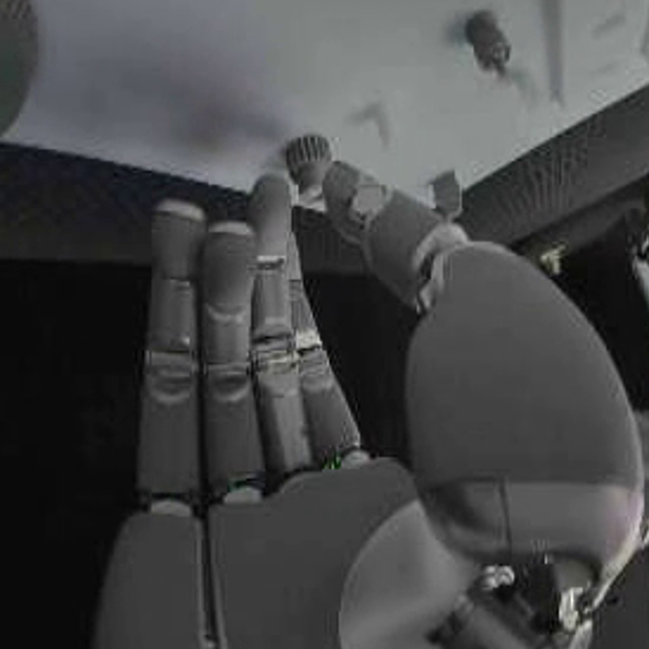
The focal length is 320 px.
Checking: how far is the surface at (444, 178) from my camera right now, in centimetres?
20.7 centimetres
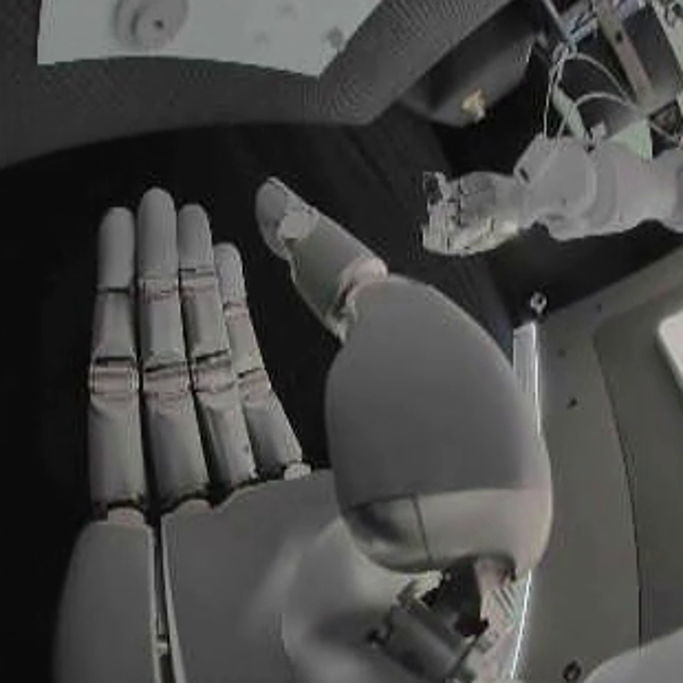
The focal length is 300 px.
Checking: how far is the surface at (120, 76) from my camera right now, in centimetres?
17.3 centimetres
